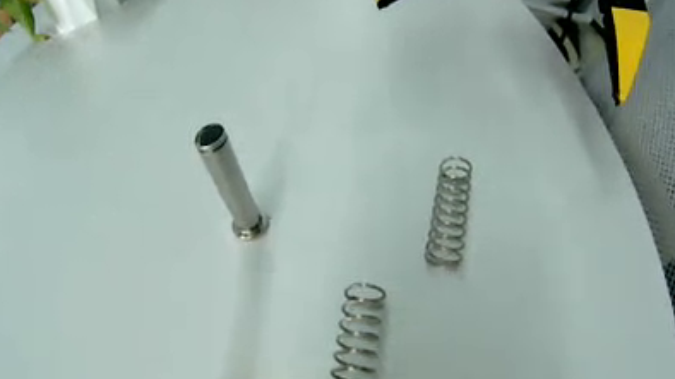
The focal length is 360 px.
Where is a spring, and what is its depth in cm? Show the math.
Pixel: (355, 367)
Edges: (335, 349), (379, 356)
Size in the image = sqrt((379 - 335)^2 + (356 - 349)^2) = 45 px
True size ≈ 1.7 cm
Depth = focal length * true size / size in the image = 360 * 1.7 / 45 = 13.6 cm
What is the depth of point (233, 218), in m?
0.150
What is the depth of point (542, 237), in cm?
14.9
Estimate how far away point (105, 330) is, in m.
0.138
